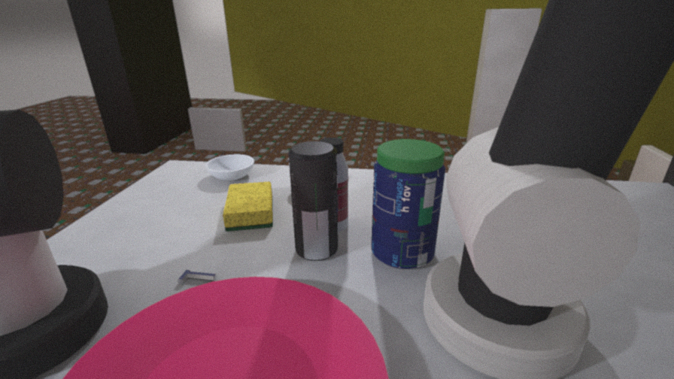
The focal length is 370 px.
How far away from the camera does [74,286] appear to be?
345 millimetres

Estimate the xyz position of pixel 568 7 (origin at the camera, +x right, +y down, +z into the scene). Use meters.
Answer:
(0.139, -0.109, 0.219)

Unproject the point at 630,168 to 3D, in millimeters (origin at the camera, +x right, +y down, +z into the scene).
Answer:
(1255, -92, 1561)

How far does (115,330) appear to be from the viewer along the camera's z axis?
0.316 m

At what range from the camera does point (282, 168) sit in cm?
69.6

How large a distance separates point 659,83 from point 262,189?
17.98 inches

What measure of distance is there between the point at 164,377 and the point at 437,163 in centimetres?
30.7

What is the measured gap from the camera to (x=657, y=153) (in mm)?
1308

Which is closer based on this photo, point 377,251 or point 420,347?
point 420,347

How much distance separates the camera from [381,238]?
16.16 inches

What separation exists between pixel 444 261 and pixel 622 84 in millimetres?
218

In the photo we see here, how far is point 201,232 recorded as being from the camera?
494 mm

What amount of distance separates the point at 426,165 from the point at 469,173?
0.072m

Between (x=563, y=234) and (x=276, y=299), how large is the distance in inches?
9.92

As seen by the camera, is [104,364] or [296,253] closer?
[104,364]

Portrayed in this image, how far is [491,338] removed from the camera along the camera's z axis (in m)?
0.285

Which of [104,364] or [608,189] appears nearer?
[608,189]

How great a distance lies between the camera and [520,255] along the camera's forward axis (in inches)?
9.81

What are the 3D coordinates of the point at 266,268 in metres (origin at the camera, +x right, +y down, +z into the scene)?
(-0.082, 0.091, 0.424)

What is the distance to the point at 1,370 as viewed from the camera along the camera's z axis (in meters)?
0.279

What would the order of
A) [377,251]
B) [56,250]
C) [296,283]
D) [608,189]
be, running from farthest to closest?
[56,250]
[377,251]
[296,283]
[608,189]

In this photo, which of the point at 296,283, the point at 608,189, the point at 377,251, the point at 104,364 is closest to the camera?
the point at 608,189

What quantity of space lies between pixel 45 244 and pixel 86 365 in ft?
0.359
